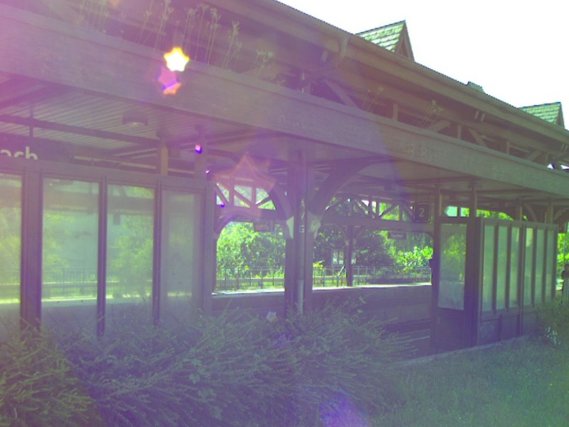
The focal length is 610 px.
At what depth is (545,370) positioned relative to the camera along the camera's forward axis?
26.0 feet

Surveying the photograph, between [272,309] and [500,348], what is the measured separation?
5.19 metres

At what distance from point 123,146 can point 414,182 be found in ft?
20.8

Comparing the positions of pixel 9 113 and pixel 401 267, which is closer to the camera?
pixel 9 113

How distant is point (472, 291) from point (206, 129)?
6.40 meters

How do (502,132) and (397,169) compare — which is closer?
(397,169)

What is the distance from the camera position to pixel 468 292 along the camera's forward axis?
35.6ft

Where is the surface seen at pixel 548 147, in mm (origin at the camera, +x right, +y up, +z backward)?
(6808, 1609, -16572)

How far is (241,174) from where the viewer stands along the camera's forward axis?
10.3 m

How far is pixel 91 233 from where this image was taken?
5.15 meters

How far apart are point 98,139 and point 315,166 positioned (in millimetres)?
3397

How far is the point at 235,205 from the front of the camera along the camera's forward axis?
82.1 ft

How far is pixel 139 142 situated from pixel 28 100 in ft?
6.00

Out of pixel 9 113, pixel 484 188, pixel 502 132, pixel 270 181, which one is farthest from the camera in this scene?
pixel 502 132

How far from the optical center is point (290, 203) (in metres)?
9.22

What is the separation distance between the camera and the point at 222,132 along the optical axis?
6762 mm

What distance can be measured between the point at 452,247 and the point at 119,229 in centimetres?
728

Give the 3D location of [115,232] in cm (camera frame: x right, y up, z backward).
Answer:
(-151, -17, -538)

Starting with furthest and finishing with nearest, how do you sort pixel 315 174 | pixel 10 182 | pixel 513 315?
pixel 513 315
pixel 315 174
pixel 10 182

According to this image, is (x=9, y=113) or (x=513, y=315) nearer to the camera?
(x=9, y=113)

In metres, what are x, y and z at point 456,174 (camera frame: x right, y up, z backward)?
(2.80, 0.60, -10.35)

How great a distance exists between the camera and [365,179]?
37.3 feet

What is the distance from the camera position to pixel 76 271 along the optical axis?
16.6 ft
